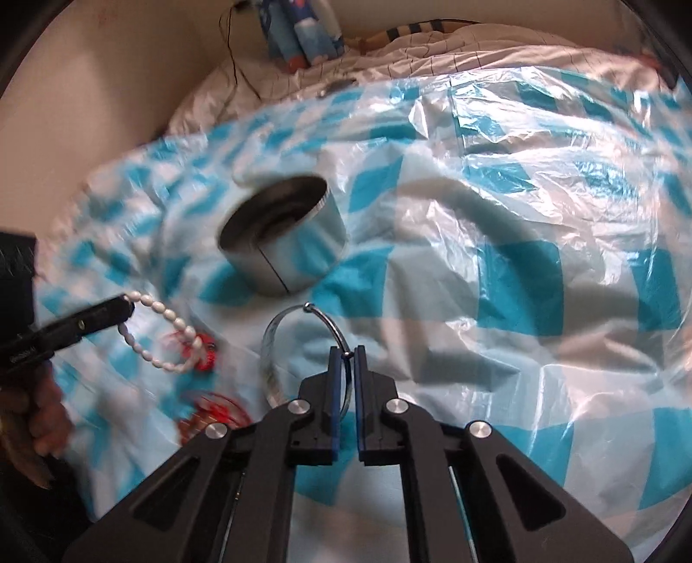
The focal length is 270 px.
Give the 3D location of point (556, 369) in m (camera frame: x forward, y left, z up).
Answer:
(0.104, -0.111, -0.042)

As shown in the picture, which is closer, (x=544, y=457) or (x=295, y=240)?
(x=544, y=457)

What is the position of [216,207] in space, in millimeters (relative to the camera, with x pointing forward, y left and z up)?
(283, 159, 100)

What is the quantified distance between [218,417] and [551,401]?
0.655 ft

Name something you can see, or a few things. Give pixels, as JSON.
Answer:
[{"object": "white bed quilt", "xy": [432, 47]}, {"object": "silver bangle", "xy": [294, 320]}]

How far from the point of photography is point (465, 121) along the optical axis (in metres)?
0.240

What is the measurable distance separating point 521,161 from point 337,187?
0.184 m

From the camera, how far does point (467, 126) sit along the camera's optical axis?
234 millimetres

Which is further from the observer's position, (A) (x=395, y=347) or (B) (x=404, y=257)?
(B) (x=404, y=257)

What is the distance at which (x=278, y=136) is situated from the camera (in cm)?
42.6

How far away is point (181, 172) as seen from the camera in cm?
46.4

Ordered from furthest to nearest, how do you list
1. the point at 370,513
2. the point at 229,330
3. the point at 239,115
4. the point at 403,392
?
the point at 239,115 > the point at 229,330 > the point at 403,392 > the point at 370,513

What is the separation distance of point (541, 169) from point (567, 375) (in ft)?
0.555

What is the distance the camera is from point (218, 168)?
17.82 inches

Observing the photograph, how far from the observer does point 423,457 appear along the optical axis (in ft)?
0.188

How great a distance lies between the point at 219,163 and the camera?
0.466m

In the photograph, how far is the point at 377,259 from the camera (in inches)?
6.83

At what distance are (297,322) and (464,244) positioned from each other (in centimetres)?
11.8
